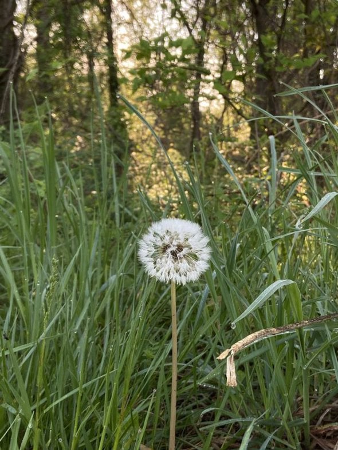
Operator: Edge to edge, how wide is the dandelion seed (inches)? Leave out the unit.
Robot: 1.8
